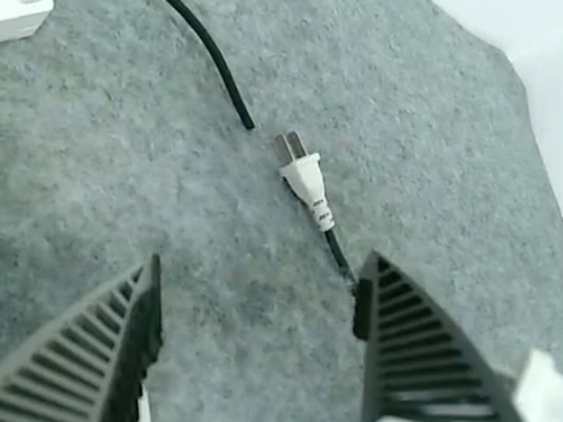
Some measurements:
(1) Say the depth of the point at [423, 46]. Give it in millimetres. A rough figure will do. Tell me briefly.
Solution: Roughly 350 millimeters.
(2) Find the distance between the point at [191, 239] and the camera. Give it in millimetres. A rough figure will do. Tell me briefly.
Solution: Maybe 189 millimeters.
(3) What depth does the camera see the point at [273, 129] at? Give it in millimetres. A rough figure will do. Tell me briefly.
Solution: Depth: 234 millimeters.
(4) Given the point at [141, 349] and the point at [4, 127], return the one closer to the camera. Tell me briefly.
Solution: The point at [141, 349] sits closer.
